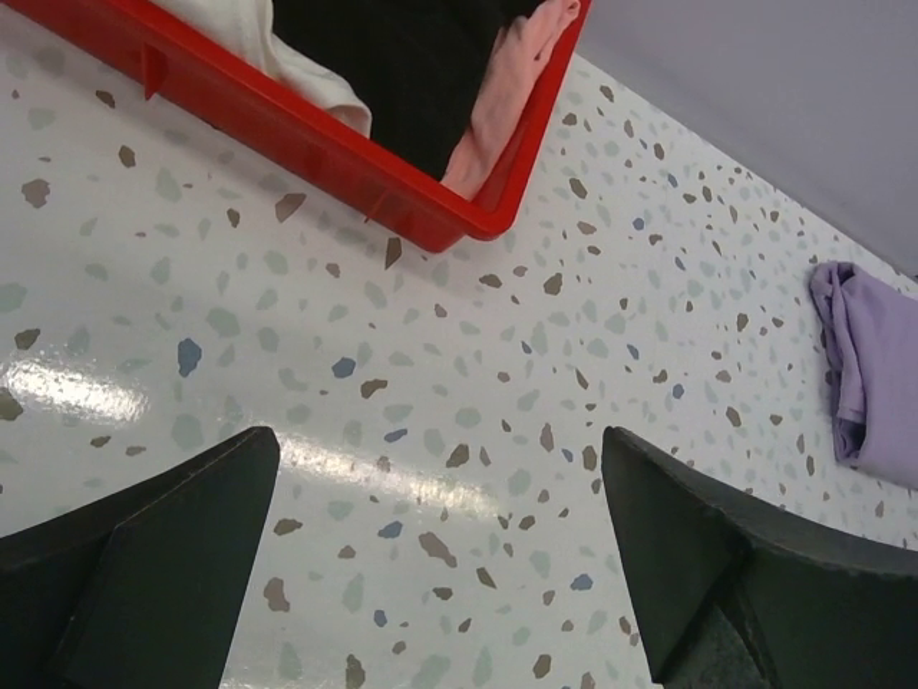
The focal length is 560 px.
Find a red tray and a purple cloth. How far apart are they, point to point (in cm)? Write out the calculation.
Red tray: at (180, 65), depth ≈ 30.2 cm
Purple cloth: at (868, 319), depth ≈ 59.6 cm
Gap across the image ≈ 60.2 cm
Depth gap = 59.6 − 30.2 = 29.4 cm
Distance = √(gap across the image² + depth gap²) = √(60.2² + 29.4²) = 67.0 cm
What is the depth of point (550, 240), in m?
0.459
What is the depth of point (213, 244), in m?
0.332
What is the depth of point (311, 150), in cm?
33.0
